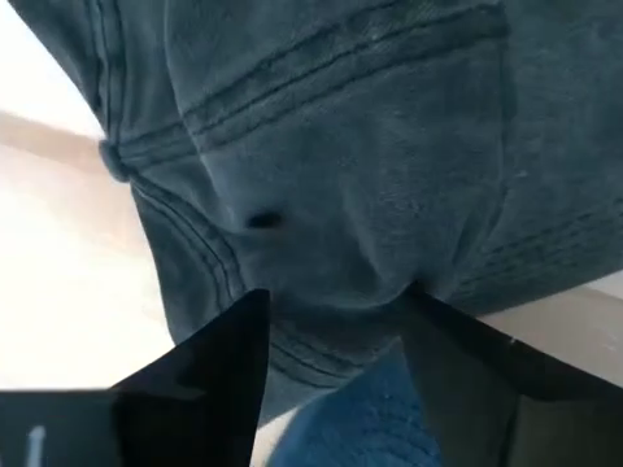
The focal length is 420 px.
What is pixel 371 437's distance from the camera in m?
0.134

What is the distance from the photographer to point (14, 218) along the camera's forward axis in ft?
0.621

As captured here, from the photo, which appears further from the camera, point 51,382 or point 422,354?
point 51,382

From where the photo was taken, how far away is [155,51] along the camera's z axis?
0.133 metres

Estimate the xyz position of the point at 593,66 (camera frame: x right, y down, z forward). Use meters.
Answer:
(0.064, -0.038, 0.097)

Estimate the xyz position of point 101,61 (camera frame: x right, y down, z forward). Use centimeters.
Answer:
(-7.1, -5.8, 14.0)

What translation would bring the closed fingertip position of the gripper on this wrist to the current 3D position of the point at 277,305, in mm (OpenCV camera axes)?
(-18, 2, 21)

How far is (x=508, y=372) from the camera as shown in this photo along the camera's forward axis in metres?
0.063

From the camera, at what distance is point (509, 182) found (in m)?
0.106

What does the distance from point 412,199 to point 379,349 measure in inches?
1.84

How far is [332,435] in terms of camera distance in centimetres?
14.2

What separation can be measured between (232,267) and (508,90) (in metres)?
0.094

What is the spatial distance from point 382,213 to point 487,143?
0.031 metres

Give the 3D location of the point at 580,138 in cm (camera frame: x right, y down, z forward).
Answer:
(6.5, -2.3, 10.2)

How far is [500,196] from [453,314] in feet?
0.126

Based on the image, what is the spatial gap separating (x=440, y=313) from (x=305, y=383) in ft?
0.204

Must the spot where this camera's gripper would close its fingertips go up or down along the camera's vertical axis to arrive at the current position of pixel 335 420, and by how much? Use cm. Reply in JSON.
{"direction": "down", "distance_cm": 4.3}

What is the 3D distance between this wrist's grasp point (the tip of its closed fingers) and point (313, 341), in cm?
2.4

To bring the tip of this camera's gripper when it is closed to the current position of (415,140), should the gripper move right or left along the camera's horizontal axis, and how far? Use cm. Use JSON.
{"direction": "right", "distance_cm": 1.9}

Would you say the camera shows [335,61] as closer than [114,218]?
Yes

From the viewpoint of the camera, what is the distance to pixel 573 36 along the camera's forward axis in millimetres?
95

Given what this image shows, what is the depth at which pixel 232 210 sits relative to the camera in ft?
0.417

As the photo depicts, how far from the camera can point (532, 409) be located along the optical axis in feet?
0.183

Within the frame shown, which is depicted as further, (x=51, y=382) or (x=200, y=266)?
(x=51, y=382)

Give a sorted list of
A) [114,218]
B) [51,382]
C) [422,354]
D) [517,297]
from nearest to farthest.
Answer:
1. [422,354]
2. [517,297]
3. [114,218]
4. [51,382]

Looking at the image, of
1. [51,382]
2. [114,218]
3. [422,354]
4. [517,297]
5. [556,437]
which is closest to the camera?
[556,437]

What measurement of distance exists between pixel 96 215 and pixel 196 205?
0.208ft
